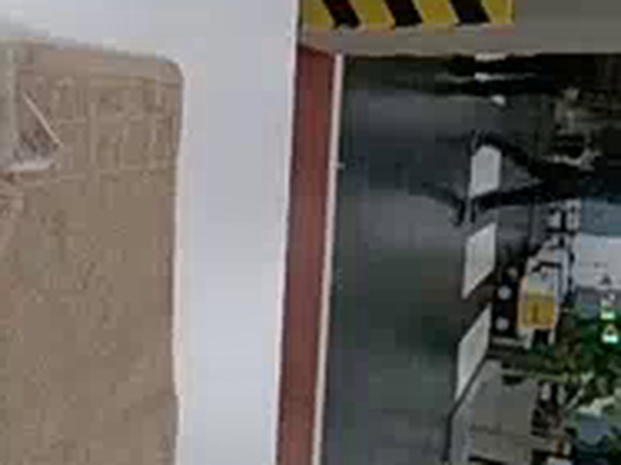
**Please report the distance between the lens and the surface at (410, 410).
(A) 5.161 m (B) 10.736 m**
(A)

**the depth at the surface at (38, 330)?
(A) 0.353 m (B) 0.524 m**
(A)

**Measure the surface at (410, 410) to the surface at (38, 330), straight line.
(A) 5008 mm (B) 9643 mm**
(A)

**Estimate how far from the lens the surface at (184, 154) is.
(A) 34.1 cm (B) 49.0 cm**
(B)

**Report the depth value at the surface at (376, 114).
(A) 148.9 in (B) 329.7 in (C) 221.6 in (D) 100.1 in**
(A)

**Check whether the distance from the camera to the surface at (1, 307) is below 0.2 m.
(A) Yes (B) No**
(B)

